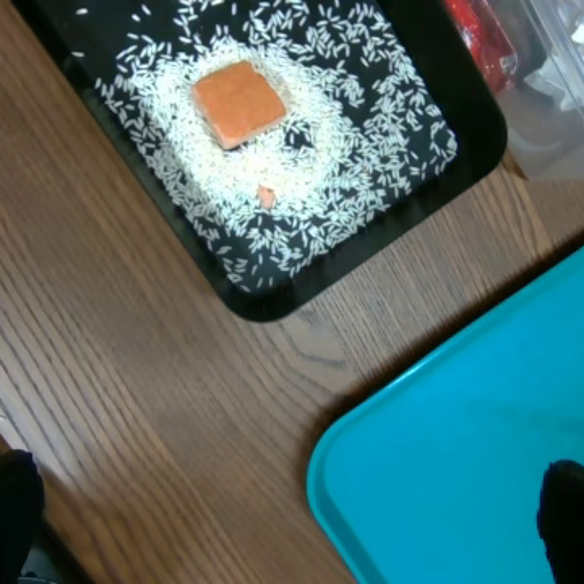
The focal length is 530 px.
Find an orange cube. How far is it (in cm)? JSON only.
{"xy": [234, 94], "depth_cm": 28.1}
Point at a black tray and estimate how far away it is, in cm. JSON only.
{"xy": [429, 38], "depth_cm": 30.1}
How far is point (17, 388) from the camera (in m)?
0.302
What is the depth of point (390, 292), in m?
0.335
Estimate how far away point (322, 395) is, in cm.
33.5
